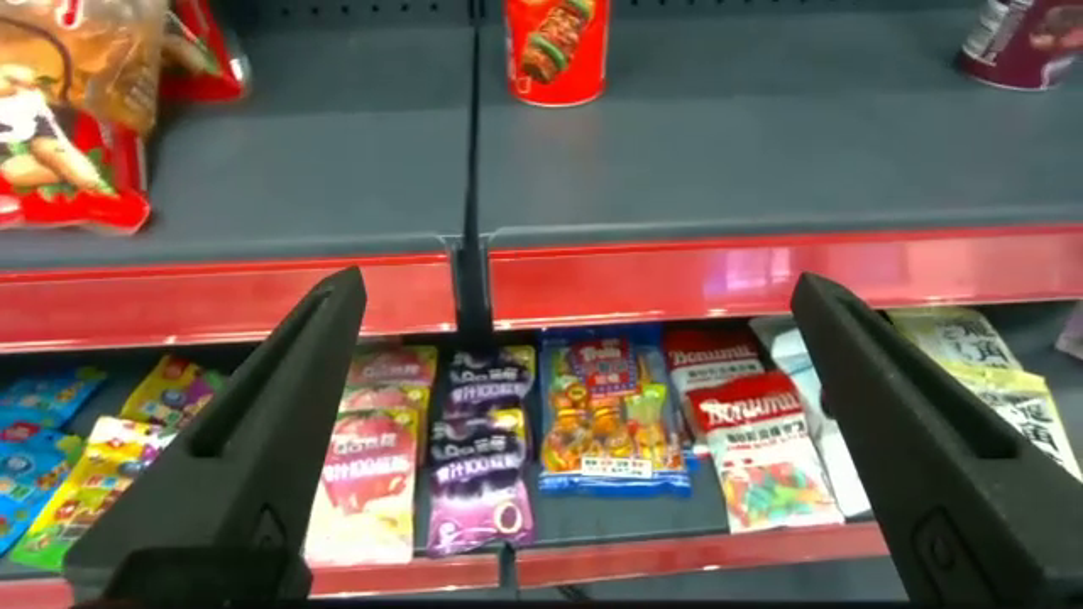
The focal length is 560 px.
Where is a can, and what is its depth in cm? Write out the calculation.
Position in the image: (554, 27)
Opposite edges: (508, 53), (604, 53)
Apparent size = 604 − 508 = 96 px
Physical size ≈ 6.1 cm
Distance = focal length × physical size ÷ apparent size = 560 × 6.1 ÷ 96 = 35.6 cm
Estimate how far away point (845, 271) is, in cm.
27.9
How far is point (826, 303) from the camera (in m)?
0.112
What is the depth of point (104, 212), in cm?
27.8
